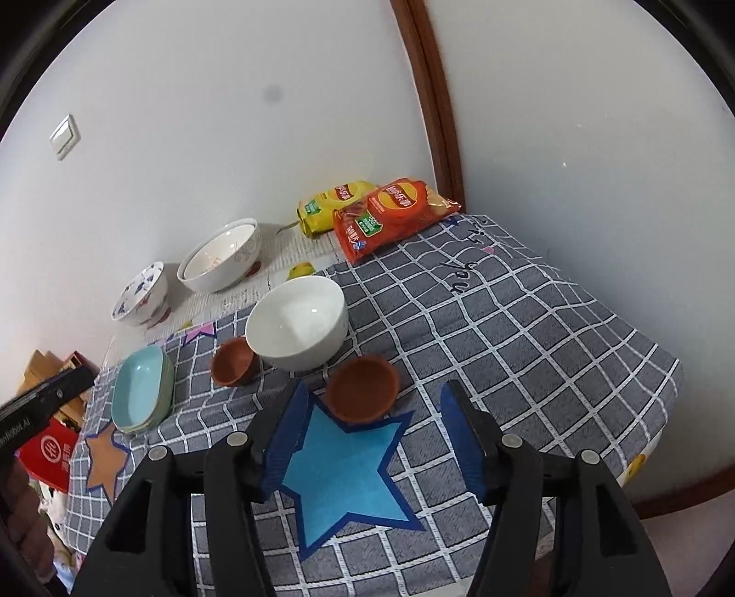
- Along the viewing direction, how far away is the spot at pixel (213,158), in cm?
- 46.4 cm, roughly.
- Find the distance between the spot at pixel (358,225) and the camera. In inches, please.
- Close to 16.5 in.
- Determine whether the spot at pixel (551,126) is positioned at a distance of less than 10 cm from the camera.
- no
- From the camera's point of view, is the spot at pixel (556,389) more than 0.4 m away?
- no
